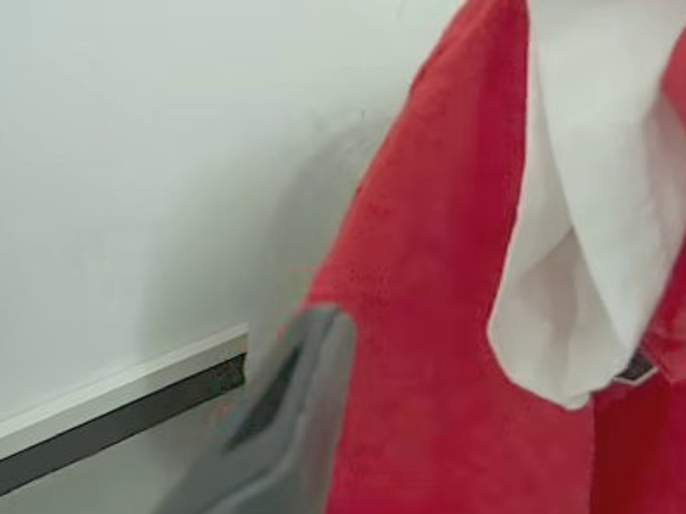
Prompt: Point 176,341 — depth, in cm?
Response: It's about 76.4 centimeters away.

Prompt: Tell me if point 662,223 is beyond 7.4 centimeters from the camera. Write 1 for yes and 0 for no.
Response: 1

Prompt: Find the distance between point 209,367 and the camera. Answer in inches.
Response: Looks like 31.6 inches.

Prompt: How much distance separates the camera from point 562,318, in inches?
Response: Somewhere near 6.7 inches.

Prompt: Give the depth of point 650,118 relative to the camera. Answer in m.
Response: About 0.144 meters.

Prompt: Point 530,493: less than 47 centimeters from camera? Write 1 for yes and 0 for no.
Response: 1

